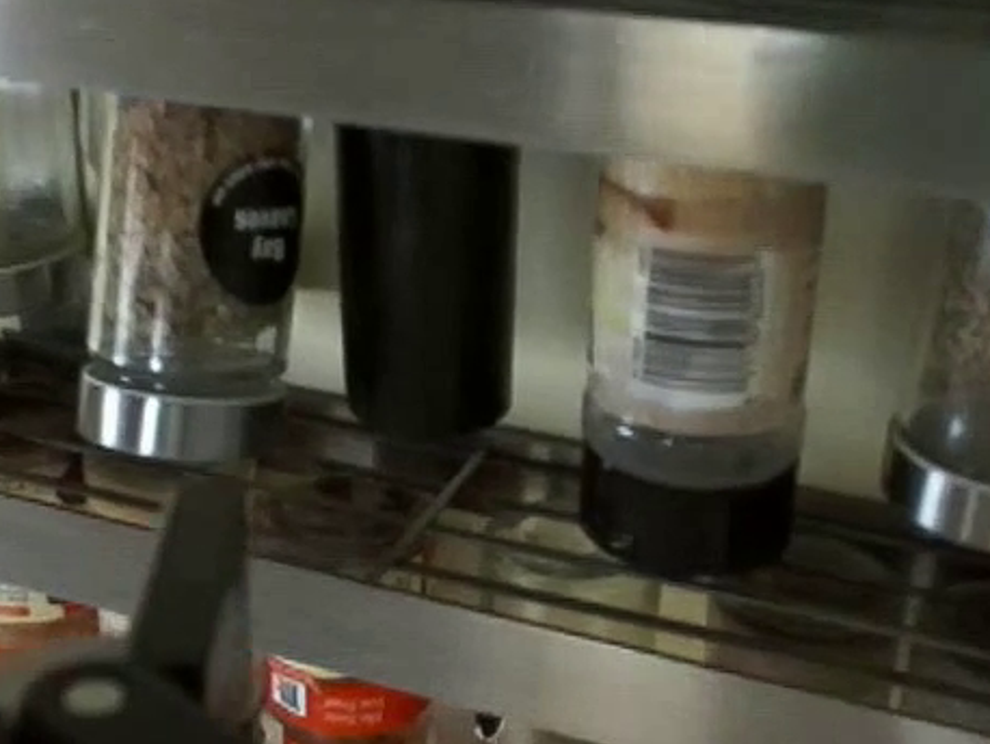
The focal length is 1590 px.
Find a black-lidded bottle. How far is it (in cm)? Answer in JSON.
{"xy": [694, 321], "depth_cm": 29.3}
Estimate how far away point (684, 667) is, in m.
0.311
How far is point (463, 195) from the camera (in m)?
0.327
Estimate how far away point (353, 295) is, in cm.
34.2
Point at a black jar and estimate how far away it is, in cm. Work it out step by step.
Position in the image: (424, 280)
Endpoints: (340, 286), (515, 286)
Span in the image = 515 - 340 = 175 px
Physical span ≈ 3.8 cm
Depth = focal length · physical span / span in the image = 1590 · 3.8 / 175 = 34.5 cm
